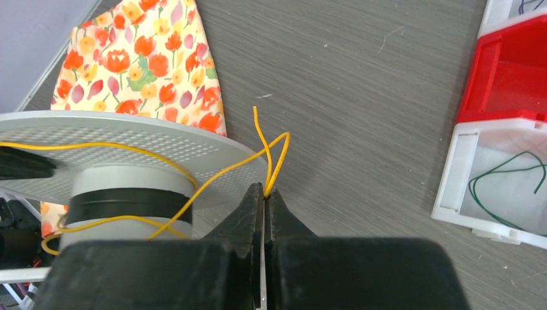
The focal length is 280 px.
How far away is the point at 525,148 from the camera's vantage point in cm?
31.8

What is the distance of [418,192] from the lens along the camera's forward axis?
0.361 m

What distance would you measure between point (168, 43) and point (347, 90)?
12.38 inches

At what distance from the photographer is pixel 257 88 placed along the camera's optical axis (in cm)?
44.6

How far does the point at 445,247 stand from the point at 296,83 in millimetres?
300

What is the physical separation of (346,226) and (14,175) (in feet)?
1.105

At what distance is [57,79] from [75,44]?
0.088 metres

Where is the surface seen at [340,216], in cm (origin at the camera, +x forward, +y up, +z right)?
(37.6, -7.8, 9.5)

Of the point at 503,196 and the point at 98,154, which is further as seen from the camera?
the point at 503,196

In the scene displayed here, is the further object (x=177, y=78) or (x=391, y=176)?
(x=177, y=78)

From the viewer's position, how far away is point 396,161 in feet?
1.228

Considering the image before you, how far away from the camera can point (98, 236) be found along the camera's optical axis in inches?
6.12

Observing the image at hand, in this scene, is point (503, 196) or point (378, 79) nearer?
point (503, 196)

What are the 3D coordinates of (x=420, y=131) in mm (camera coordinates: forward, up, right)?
(376, 37, 203)

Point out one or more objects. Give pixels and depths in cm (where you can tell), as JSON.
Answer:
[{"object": "green cable", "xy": [497, 168]}, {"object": "yellow cable", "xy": [278, 162]}, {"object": "white bin", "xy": [451, 187], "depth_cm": 31.9}]

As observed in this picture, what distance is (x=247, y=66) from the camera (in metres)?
0.458

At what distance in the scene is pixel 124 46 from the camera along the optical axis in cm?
47.6

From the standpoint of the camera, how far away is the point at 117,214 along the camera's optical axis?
0.159 m
